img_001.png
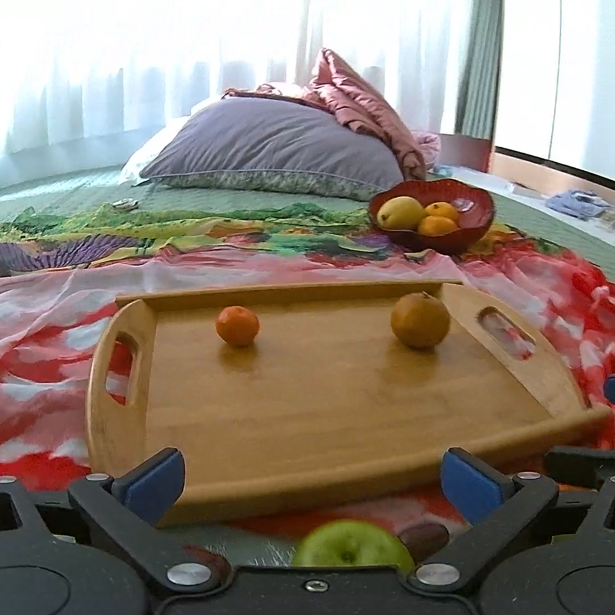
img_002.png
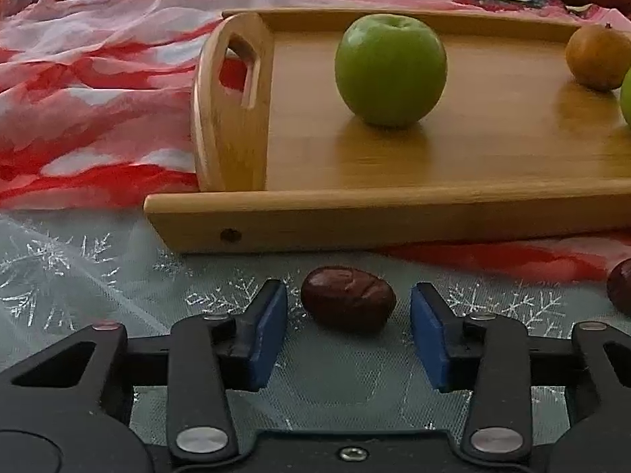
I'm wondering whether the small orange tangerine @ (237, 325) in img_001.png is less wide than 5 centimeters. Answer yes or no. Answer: yes
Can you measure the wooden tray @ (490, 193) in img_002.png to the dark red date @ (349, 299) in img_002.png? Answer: It comes to 6.9 centimeters.
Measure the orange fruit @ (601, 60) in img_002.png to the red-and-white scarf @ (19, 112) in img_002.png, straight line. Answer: 36.5 centimeters
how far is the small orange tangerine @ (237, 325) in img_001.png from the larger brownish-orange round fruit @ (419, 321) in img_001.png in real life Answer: Straight line: 14.7 centimeters.
